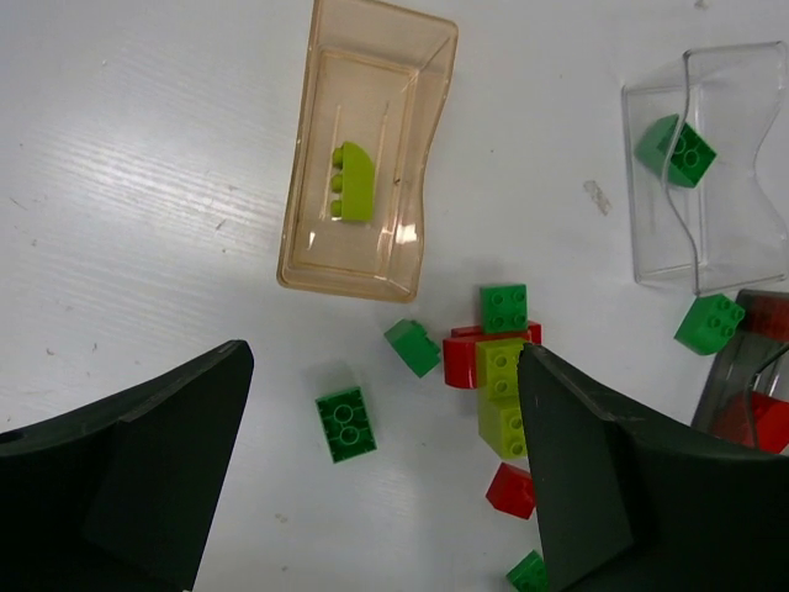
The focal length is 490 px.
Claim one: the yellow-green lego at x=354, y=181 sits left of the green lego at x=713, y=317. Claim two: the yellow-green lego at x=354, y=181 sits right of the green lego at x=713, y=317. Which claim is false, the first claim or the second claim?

the second claim

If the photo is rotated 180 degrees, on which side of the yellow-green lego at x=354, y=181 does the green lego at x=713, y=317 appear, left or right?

left

